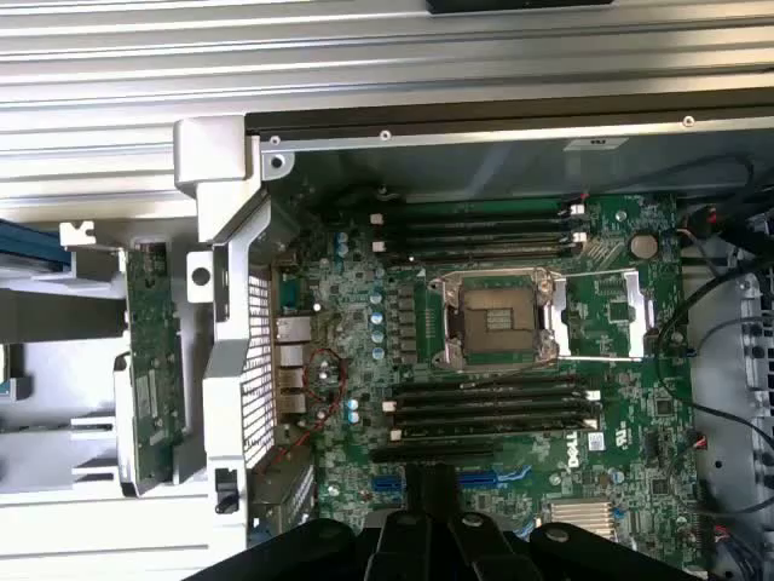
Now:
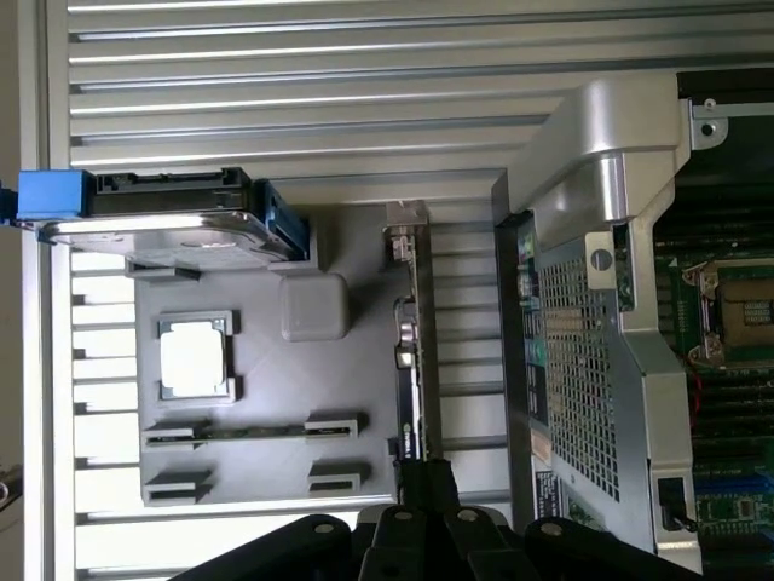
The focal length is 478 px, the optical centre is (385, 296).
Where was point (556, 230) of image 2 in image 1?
hidden
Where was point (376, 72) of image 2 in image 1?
[163, 94]
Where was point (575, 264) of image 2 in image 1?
hidden
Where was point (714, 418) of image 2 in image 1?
[454, 418]
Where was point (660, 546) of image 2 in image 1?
[214, 526]
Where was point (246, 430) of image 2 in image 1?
[28, 425]
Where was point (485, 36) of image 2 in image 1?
[264, 60]
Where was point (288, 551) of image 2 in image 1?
on the gripper
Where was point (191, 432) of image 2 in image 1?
out of view
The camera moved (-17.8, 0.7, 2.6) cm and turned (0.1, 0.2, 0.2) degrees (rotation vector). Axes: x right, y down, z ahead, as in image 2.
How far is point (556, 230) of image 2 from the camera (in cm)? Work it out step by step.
Match in image 1: hidden, so can't triangulate
Depth ≈ 26.2 cm
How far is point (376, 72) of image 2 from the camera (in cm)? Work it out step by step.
Match in image 1: (163, 94)
Lens distortion: small
With the camera's turn undone = (163, 94) rotated by (-0.1, -0.2, -0.2) degrees = (160, 95)
Parallax in x = 160 − 376 = -216 px
Pixels from centre = 160 − 385 = -225 px
Depth = (focal length × move right − pixels from centre × move ahead) ÷ parallax = (478 × (-17.8) − (-225) × 2.6) ÷ (-216) = (-8508.4 − (-585)) ÷ (-216) = -7923.4 ÷ (-216) = 36.7 cm
